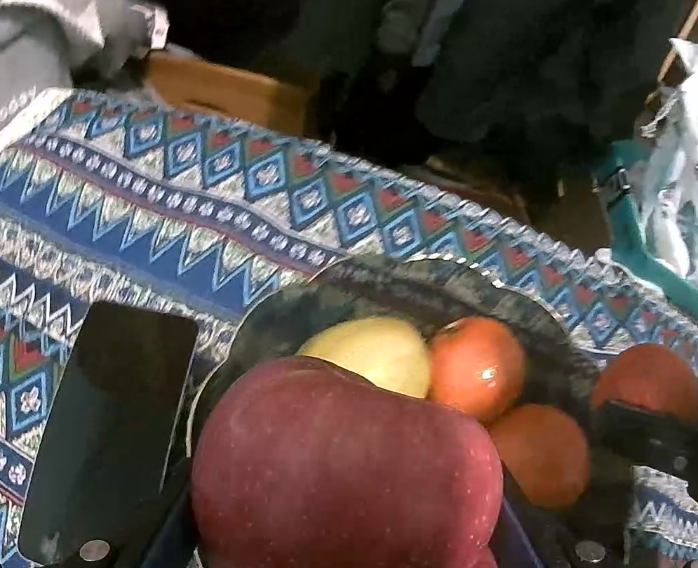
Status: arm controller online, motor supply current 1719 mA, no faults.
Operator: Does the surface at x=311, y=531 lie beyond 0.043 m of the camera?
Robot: yes
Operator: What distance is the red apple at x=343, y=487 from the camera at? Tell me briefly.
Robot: Estimated at 0.067 m.
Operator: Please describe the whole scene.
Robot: A red apple is in the foreground, in front of a dark dish holding a yellow fruit and orange fruits. The dish sits on a blue, white and red patterned cloth with a black phone-like object to its left. Behind the cloth the background is dark, with a teal container and white plastic at the right.
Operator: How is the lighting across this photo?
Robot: The lighting is uneven, with the tablecloth fairly well lit and the background at the top very dark.
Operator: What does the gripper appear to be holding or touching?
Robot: It appears to be holding a large red apple between its dark fingers.
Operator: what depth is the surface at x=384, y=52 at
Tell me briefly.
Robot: The depth is 0.481 m.
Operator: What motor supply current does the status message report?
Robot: 1719 mA
